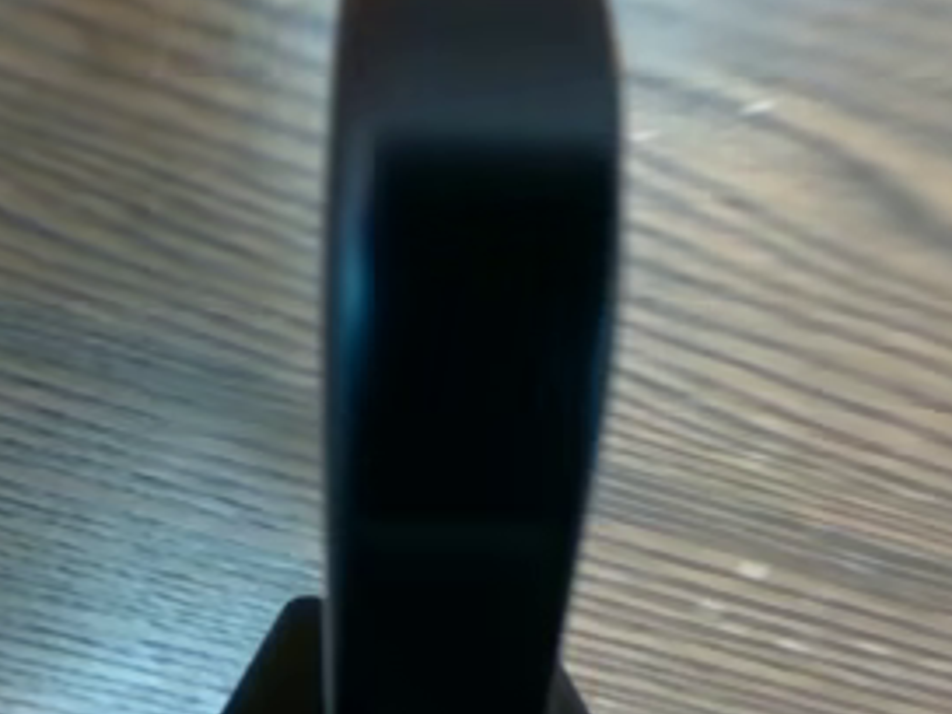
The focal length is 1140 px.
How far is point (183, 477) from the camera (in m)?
0.194
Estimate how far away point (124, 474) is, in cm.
19.2
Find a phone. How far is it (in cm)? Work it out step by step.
Position in the image: (470, 225)
Edges: (327, 262), (614, 262)
Size in the image = 614 − 327 = 287 px
True size ≈ 1.2 cm
Depth = focal length × true size ÷ size in the image = 1140 × 1.2 ÷ 287 = 4.8 cm
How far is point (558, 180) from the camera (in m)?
0.046
